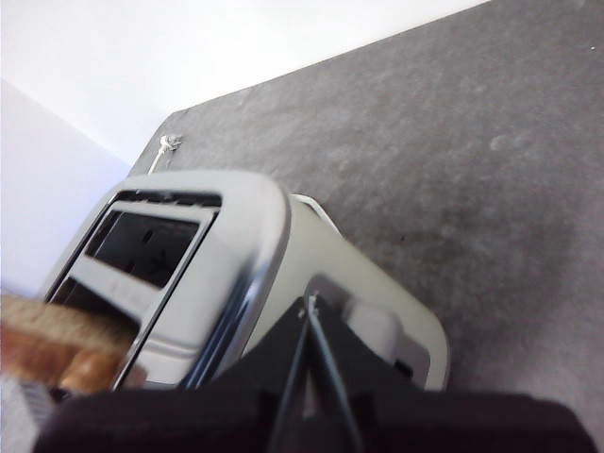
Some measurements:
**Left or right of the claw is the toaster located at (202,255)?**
left

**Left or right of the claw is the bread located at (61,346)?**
left

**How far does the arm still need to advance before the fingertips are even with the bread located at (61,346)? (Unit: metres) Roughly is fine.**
0.06m

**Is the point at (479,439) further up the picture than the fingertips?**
no

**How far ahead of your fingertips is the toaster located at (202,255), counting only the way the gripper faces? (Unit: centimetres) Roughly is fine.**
7cm

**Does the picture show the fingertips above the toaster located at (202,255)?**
no

